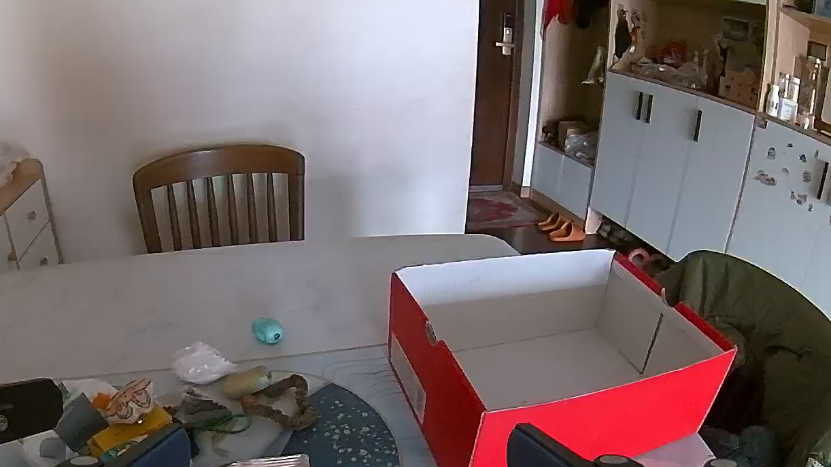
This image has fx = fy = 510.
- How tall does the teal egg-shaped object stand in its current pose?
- Its top is 0.02 meters up.
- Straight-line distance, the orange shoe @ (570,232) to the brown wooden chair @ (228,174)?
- About 2.13 meters apart.
